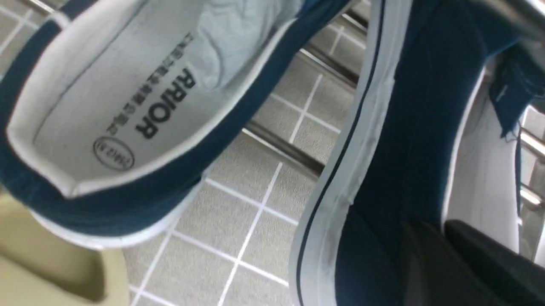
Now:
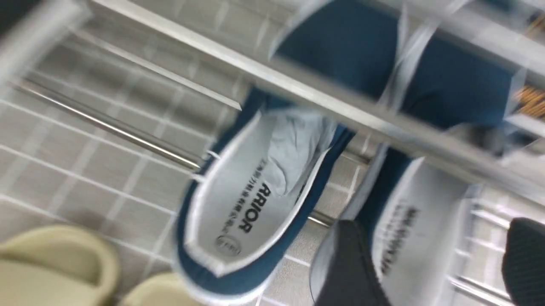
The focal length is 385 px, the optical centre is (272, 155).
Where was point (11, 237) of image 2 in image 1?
out of view
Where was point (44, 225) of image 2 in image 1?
out of view
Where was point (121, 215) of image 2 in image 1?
out of view
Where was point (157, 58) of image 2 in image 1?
out of view
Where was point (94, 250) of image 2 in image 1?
out of view
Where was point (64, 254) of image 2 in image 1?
out of view
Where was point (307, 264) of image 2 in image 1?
[238, 195]
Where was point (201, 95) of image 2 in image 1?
out of view
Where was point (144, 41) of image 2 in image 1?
out of view
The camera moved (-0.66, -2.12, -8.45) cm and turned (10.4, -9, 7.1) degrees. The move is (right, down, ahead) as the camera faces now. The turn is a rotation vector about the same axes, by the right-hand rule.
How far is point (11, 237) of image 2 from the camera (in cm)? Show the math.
Same point in image 1: out of view, so can't triangulate
Estimated depth ~ 33.8 cm
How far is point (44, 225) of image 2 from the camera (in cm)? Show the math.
Same point in image 1: out of view, so can't triangulate
Estimated depth ~ 34.5 cm
